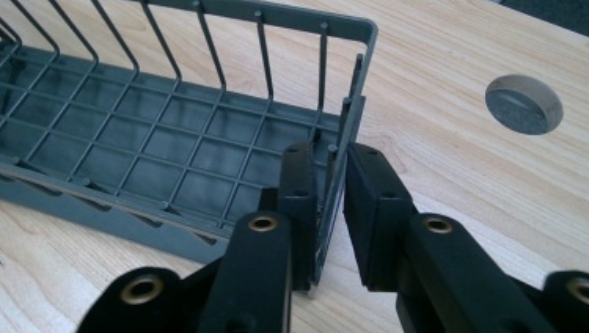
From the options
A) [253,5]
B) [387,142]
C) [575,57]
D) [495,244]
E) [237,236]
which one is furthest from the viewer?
[575,57]

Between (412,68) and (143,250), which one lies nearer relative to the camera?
(143,250)

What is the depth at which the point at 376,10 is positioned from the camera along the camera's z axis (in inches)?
10.60

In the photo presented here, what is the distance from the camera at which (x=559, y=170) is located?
0.205 m

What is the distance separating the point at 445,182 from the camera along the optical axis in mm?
205

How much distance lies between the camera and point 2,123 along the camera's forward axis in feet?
0.671

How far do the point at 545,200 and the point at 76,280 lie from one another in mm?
273

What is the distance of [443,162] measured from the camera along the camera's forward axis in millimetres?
211

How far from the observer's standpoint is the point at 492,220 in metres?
0.194

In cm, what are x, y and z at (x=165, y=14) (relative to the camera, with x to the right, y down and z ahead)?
(-10.5, -12.4, 27.7)

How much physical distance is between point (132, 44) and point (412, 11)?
0.221m

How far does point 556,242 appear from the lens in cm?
18.7

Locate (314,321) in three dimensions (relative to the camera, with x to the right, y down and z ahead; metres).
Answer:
(0.011, 0.079, 0.176)

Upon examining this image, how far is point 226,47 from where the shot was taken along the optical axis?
258 mm

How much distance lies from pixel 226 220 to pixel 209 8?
101 millimetres

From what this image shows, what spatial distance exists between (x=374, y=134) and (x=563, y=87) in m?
0.139

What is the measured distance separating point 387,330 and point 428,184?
0.086 m

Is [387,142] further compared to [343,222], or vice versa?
[387,142]

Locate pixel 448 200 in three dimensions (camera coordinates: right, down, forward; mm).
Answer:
(91, 20, 201)

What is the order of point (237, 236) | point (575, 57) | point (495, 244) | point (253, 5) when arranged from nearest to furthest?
1. point (237, 236)
2. point (253, 5)
3. point (495, 244)
4. point (575, 57)

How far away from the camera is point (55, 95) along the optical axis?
0.215 m

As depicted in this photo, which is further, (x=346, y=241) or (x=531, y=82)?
(x=531, y=82)

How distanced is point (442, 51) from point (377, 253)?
220 mm
